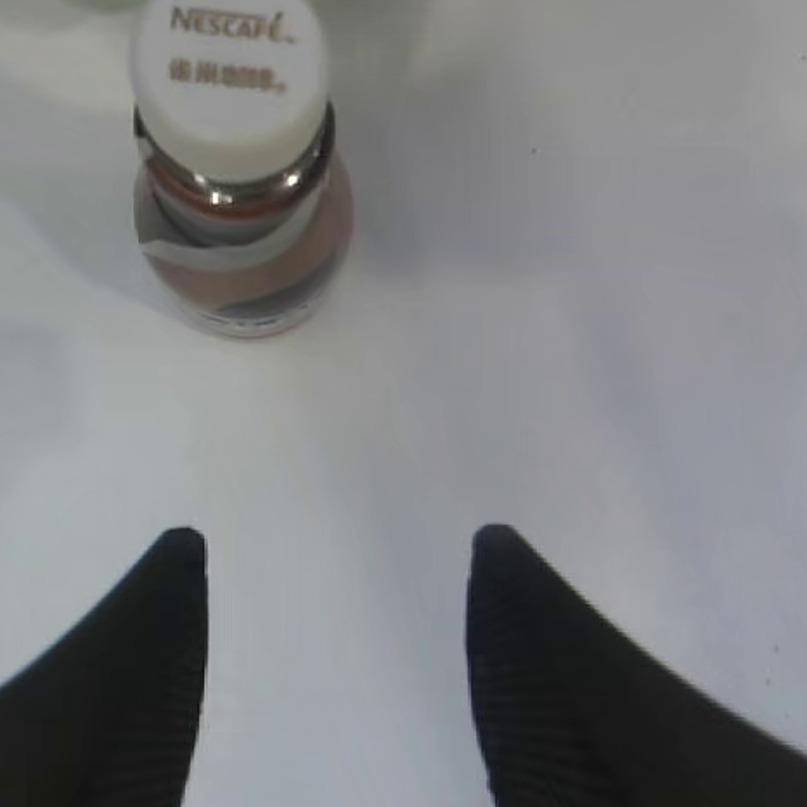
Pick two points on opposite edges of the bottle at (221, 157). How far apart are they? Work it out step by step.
Actual size ≈ 3.7 cm
Opposite edges: (143, 159), (337, 155)
Size in the image = √((337 − 143)² + (159 − 155)²) = 194 px
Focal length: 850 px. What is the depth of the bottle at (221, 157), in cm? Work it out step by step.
Depth = focal length × actual size ÷ size in the image = 850 × 3.7 ÷ 194 = 16.2 cm
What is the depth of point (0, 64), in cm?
29.8
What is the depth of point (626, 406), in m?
0.30
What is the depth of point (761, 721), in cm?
29.8
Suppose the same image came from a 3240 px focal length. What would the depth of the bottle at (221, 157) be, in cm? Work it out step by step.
Depth = focal length × actual size ÷ size in the image = 3240 × 3.7 ÷ 194 = 61.8 cm
